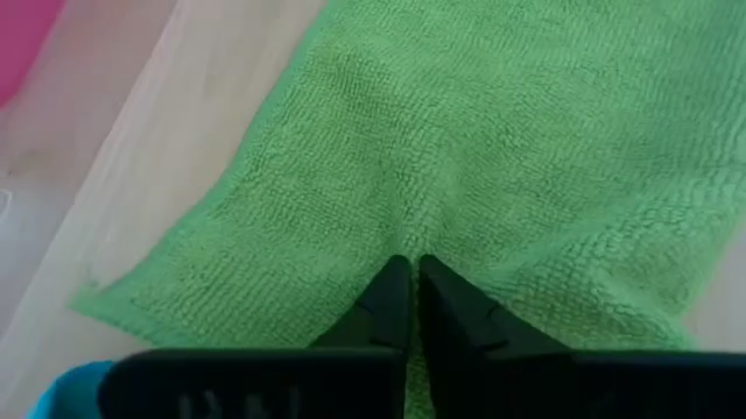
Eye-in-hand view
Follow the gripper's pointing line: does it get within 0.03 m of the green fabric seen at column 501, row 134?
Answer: no
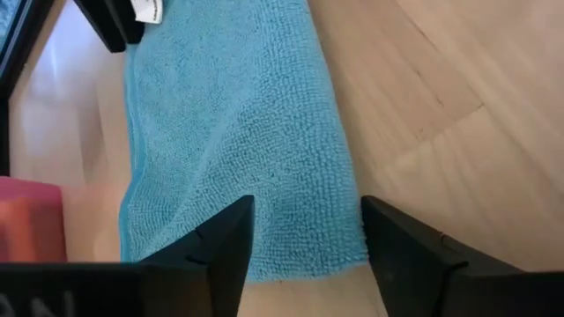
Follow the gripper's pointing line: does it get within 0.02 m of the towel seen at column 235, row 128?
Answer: no
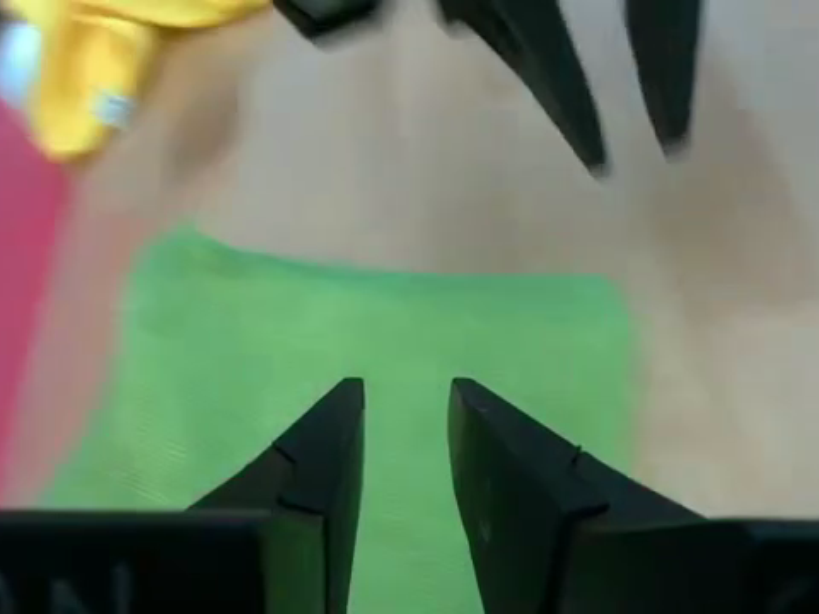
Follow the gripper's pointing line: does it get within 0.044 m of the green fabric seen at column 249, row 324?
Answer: no
